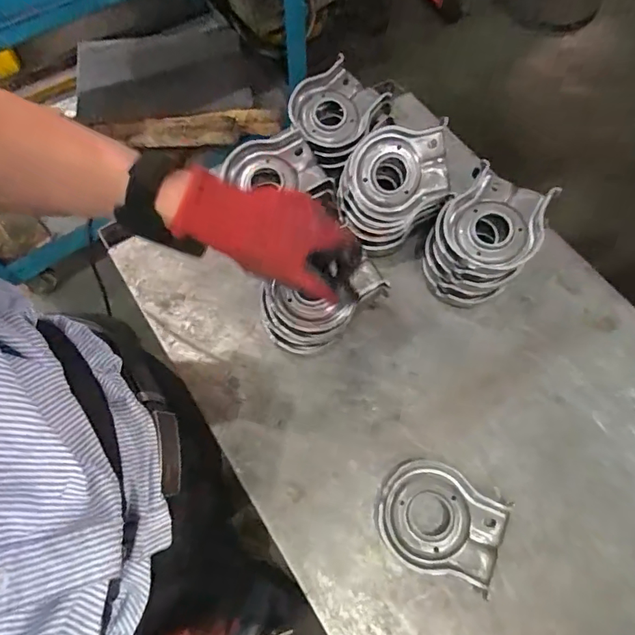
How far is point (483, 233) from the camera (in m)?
0.523
